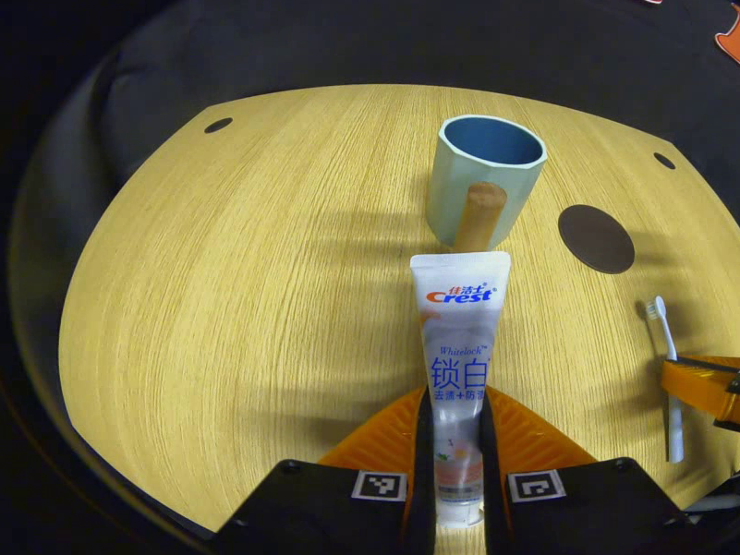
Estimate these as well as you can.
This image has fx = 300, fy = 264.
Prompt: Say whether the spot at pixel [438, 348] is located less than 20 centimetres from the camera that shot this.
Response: yes

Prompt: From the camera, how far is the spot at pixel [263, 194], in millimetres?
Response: 270 millimetres

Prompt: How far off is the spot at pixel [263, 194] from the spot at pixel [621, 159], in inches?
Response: 18.4 inches

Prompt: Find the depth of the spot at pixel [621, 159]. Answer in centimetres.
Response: 27.6 centimetres

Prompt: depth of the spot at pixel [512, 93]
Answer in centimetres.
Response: 38.3 centimetres

